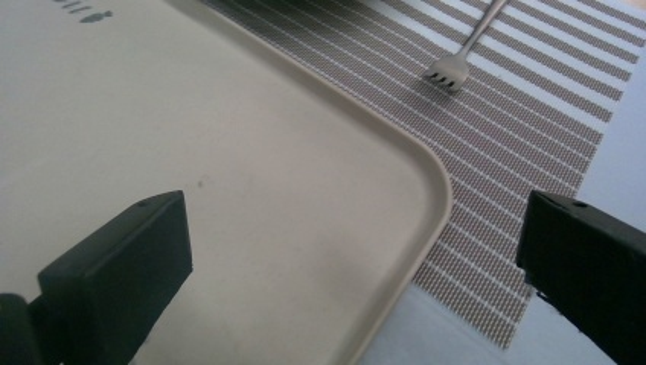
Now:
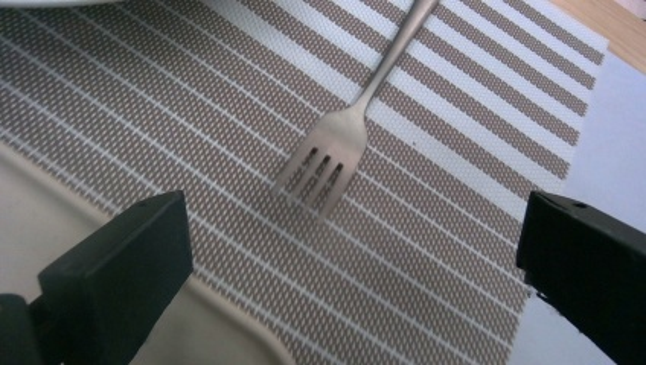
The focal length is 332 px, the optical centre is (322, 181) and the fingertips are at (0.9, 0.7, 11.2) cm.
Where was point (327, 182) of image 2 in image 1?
[444, 92]
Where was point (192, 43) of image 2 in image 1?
[360, 23]
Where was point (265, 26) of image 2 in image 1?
[399, 14]
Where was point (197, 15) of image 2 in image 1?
[360, 10]
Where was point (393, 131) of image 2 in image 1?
[485, 69]
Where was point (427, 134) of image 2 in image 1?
[508, 71]
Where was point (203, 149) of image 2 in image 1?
[372, 73]
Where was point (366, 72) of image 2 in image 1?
[464, 37]
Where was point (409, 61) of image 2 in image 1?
[492, 31]
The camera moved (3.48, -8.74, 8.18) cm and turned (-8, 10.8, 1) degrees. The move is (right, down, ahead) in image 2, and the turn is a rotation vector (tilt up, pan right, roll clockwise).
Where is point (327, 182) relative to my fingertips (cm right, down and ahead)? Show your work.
Same point in image 1: (444, 92)
Lens distortion: small
Corrected for the turn = (444, 92) rotated by (8, -10.8, -1) degrees = (379, 44)
Parallax in y = 44 - 182 = -138 px
Pixels from centre = 44 - 181 = -137 px
Depth = (focal length * move down - pixels from centre * move ahead) / parallax = (332 * (-8.74) - (-137) * 8.18) / (-138) = (-2901.68 - (-1120.66)) / (-138) = -1781.02 / (-138) = 12.9 cm
Right of the camera = (x - centre x) * depth / focal length = (327 - 322) * 12.9 / 332 = 0.2 cm
Down from the camera = (y - centre y) * depth / focal length = (182 - 181) * 12.9 / 332 = 0.0 cm
From the fingertips = (right, down, depth) - fingertips = (0.2, 0.0, 12.9) - (0.9, 0.7, 11.2) = (-0.7, -0.7, 1.7) cm
Would closing now pinch that exact spot? no
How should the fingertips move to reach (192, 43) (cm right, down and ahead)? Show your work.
Same point in image 1: (360, 23)
Lens distortion: small
Corrected for the turn = (360, 23) rotated by (8, -10.8, -1) degrees = (294, -38)
Parallax in x = 294 - 192 = 102 px
Pixels from centre = 294 - 322 = -28 px
Depth = (focal length * move right - pixels from centre * move ahead) / parallax = (332 * 3.48 - (-28) * 8.18) / 102 = (1155.36 - (-229.04)) / 102 = 1384.4 / 102 = 13.6 cm
Right of the camera = (x - centre x) * depth / focal length = (192 - 322) * 13.6 / 332 = -5.3 cm
Down from the camera = (y - centre y) * depth / focal length = (43 - 181) * 13.6 / 332 = -5.7 cm
From the fingertips = (right, down, depth) - fingertips = (-5.3, -5.7, 13.6) - (0.9, 0.7, 11.2) = (-6.2, -6.4, 2.4) cm
Would closing now pinch that exact spot? no
